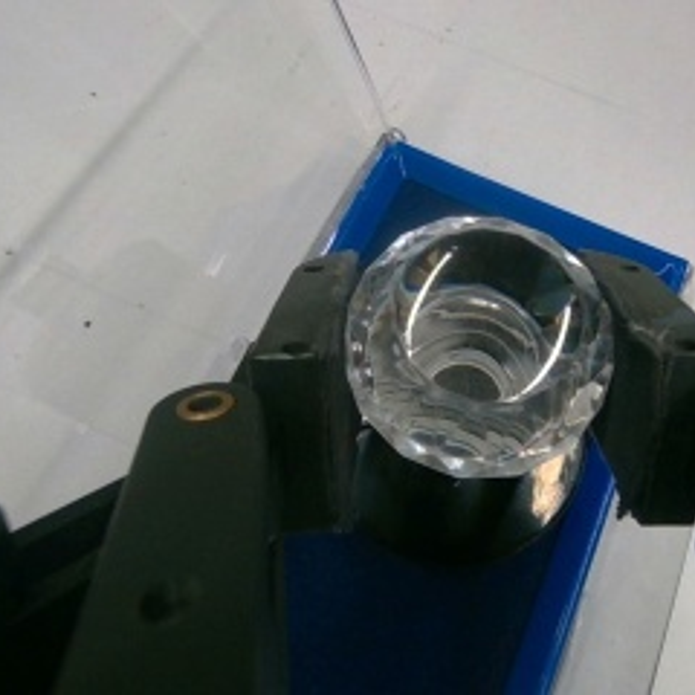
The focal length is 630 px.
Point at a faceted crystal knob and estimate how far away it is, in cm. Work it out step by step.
Location: (479, 334)
Opposite edges: (479, 218), (479, 476)
Apparent size = 476 - 218 = 258 px
Real size ≈ 4.1 cm
Distance from the camera = focal length * real size / apparent size = 630 * 4.1 / 258 = 10.0 cm
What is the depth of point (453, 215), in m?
0.157
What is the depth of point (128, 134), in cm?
17.6
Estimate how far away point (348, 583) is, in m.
0.124
